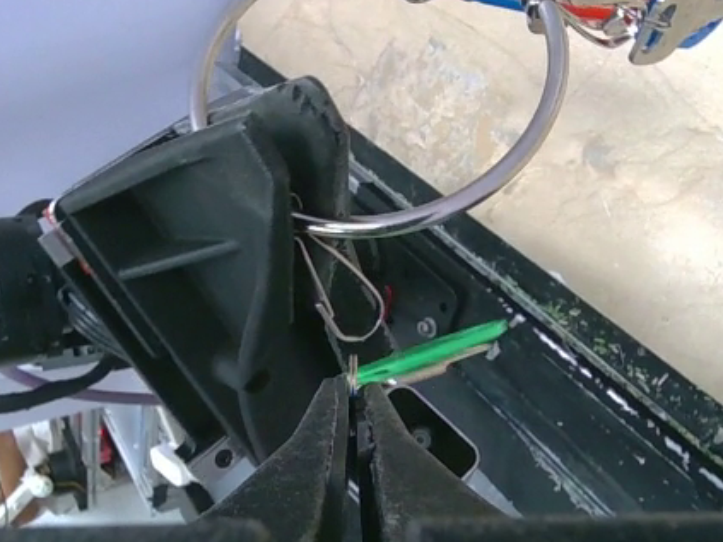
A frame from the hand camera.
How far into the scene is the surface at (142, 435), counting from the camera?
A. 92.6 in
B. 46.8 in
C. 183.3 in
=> B
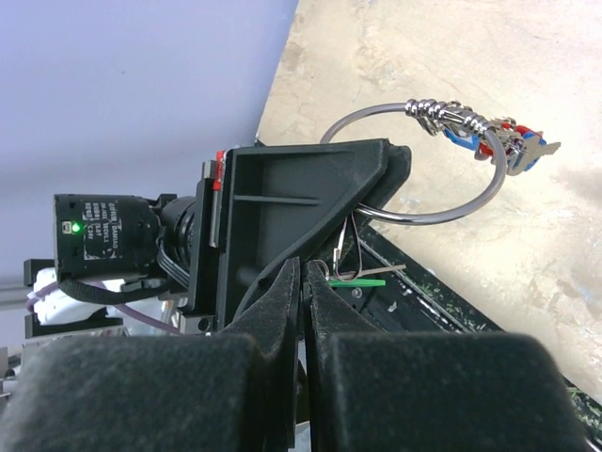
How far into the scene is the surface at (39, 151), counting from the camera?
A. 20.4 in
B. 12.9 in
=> A
